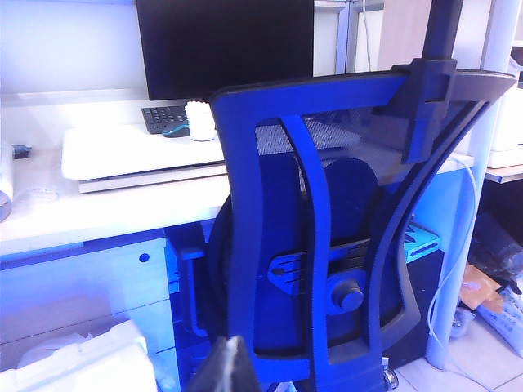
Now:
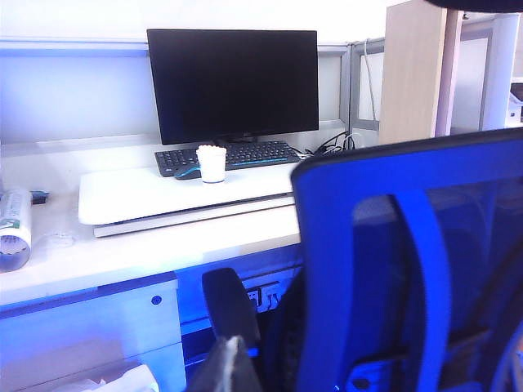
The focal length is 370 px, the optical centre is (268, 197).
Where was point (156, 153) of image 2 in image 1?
[143, 109]
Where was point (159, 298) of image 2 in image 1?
[147, 256]
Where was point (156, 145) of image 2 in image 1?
[143, 101]
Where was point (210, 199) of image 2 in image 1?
[199, 158]
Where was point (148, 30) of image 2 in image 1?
out of view
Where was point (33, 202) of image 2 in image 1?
[15, 157]
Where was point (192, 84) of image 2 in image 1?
[181, 36]
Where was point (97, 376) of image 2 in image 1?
[85, 331]
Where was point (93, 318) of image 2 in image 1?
[80, 274]
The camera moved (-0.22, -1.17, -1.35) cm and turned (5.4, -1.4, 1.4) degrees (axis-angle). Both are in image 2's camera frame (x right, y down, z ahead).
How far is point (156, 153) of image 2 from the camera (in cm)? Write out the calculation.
Same point in image 1: (143, 109)
Lens distortion: small
Without the rotation = (143, 109) rotated by (-5.4, 1.4, -1.4) degrees = (153, 149)
Parallax in y = 149 - 153 = -4 px, too small to triangulate
Depth ≈ 119.1 cm
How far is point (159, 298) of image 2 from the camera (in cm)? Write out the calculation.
Same point in image 1: (147, 256)
Lens distortion: small
Without the rotation = (147, 256) rotated by (-5.4, 1.4, -1.4) degrees = (157, 295)
Parallax in y = 295 - 298 = -3 px, too small to triangulate
Depth ≈ 88.8 cm
